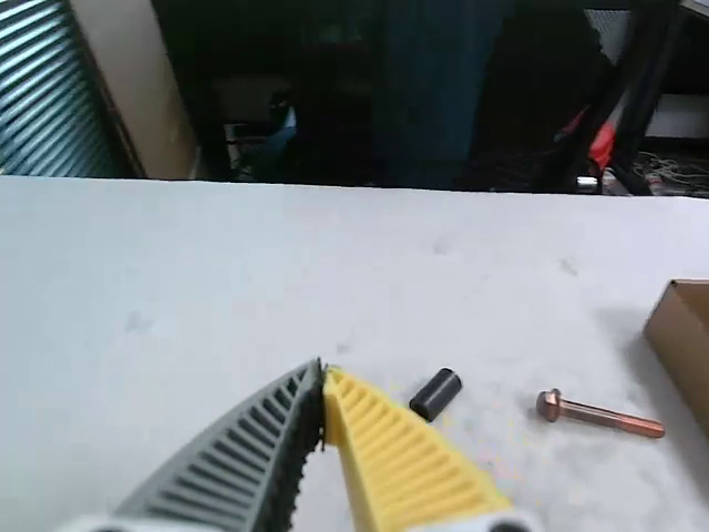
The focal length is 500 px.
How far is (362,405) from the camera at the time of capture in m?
0.11

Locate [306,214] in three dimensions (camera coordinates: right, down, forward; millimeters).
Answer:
(-47, -50, 475)

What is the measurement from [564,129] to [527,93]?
0.11 metres

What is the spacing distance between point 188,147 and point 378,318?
1292 mm

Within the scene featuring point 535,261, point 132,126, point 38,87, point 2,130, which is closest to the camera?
point 535,261

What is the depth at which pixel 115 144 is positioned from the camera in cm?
107.0

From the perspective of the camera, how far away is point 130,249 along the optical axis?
423mm

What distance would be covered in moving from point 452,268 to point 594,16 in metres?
0.39

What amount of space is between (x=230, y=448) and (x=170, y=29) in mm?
1448

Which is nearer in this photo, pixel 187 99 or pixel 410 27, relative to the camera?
pixel 410 27

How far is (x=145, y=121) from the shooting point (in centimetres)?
120.6

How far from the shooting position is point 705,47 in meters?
1.86

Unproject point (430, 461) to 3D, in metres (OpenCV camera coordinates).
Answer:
(0.013, 0.035, 0.091)

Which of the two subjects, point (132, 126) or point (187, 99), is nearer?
point (132, 126)

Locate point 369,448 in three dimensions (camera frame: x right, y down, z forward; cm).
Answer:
(0.3, 3.5, 9.6)

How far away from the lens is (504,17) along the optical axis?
1.793 ft

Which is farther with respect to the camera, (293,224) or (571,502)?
(293,224)

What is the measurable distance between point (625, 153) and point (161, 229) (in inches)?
82.69

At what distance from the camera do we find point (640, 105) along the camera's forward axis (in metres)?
1.99

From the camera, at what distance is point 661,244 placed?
456 millimetres

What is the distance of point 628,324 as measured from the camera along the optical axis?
1.227ft

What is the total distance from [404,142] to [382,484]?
490 mm

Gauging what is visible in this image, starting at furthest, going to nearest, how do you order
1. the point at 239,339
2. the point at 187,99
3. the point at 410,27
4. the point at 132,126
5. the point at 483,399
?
the point at 187,99
the point at 132,126
the point at 410,27
the point at 239,339
the point at 483,399
